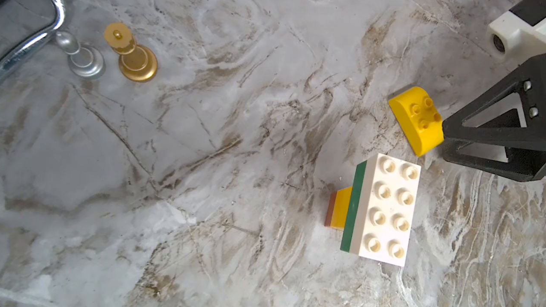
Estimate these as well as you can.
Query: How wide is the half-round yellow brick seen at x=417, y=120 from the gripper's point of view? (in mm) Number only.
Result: 39
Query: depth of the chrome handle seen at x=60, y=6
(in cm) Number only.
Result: 22.7
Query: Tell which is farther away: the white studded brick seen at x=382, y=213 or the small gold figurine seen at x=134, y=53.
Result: small gold figurine
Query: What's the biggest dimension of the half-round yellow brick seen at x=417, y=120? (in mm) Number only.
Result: 61
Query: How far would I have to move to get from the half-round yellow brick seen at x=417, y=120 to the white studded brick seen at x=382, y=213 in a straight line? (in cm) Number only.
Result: 14.3
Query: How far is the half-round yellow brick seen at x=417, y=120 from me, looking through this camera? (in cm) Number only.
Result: 28.7
